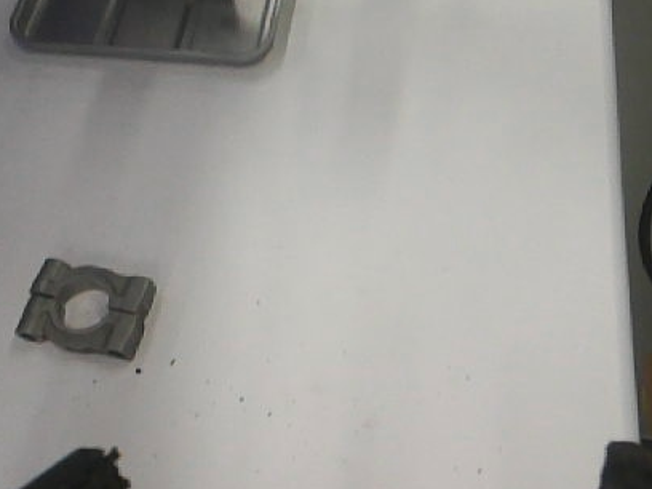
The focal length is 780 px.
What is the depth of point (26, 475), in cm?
32.5
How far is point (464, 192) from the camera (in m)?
0.382
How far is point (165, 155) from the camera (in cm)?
39.9
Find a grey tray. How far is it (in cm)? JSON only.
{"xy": [208, 16], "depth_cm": 44.0}
